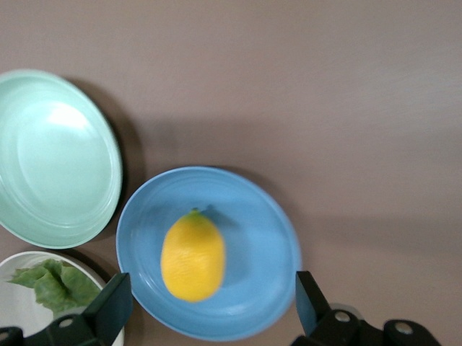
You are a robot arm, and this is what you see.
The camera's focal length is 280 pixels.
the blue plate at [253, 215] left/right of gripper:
right
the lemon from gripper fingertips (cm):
9.8
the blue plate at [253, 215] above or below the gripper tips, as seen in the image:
above
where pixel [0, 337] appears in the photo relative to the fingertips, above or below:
below
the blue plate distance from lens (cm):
28.6
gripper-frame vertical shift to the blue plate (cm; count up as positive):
0.3
